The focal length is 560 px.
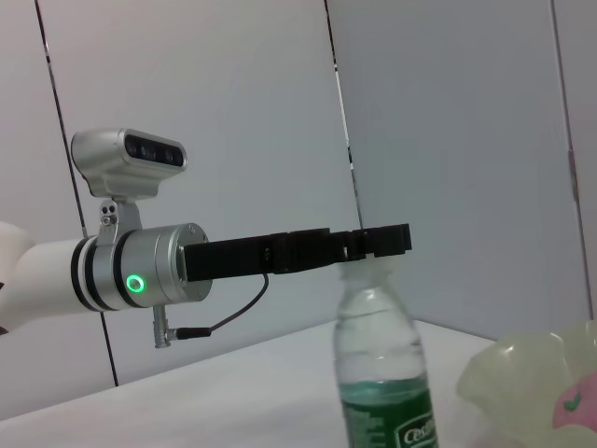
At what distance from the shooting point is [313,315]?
880mm

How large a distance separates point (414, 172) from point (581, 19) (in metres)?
0.294

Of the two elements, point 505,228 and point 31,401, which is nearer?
point 505,228

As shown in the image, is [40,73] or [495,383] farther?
[40,73]

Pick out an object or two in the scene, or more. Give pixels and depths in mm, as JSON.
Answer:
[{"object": "green label", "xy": [381, 422], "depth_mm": 347}]

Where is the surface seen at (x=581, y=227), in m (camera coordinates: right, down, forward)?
(0.261, 0.002, 0.538)

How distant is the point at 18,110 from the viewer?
27.76 inches

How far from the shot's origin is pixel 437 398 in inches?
21.71

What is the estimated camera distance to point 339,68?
2.838ft

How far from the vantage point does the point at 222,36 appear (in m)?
0.805

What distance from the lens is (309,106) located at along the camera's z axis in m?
0.863

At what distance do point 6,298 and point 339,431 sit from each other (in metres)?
0.299

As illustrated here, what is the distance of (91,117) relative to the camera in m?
0.740

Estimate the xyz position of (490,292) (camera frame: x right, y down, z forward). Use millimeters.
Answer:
(218, 79, 669)

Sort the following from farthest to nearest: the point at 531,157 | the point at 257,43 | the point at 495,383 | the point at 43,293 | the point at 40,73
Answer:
the point at 257,43 > the point at 40,73 > the point at 531,157 > the point at 495,383 > the point at 43,293

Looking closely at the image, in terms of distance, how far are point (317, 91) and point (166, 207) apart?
0.952 ft

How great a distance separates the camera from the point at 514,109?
578 millimetres

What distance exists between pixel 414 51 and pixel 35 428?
628mm
